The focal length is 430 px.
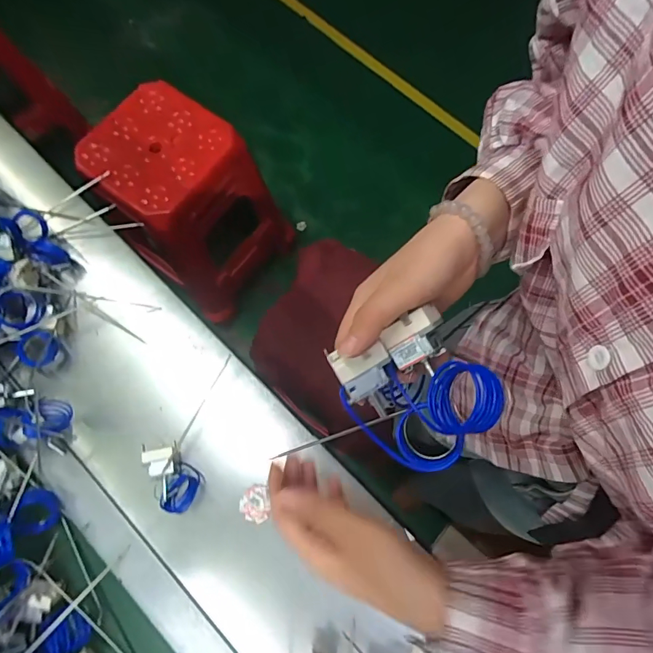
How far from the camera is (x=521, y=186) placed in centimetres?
28.1

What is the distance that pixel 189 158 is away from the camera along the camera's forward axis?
0.90 metres

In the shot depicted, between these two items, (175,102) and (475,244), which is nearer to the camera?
(475,244)

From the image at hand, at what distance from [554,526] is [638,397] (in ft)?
0.98

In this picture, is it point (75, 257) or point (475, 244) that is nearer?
point (475, 244)

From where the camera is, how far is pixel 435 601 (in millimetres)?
251

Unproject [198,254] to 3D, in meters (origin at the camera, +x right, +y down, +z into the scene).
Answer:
(-0.328, -0.184, 1.101)

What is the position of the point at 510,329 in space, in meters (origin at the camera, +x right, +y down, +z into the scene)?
(0.173, 0.003, 0.405)

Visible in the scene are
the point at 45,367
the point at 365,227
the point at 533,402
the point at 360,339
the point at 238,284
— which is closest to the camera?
the point at 360,339

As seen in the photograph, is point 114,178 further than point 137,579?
Yes

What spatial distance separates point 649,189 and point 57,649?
2.200 ft

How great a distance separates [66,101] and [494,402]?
5.433ft

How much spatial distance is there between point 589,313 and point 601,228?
0.04 metres

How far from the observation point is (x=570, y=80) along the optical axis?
220 mm

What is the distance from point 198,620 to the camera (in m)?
0.49

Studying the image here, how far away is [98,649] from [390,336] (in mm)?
501

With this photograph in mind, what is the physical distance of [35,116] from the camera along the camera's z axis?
4.473 ft

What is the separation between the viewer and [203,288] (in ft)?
3.83

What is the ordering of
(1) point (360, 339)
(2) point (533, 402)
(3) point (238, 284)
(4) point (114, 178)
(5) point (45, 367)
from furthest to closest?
(3) point (238, 284)
(4) point (114, 178)
(5) point (45, 367)
(2) point (533, 402)
(1) point (360, 339)

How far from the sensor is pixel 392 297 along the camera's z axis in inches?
10.42

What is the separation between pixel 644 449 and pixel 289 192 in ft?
4.63

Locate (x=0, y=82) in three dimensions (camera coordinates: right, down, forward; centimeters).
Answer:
(-95.9, -71.7, 125.9)

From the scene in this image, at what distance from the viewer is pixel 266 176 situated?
1428 mm
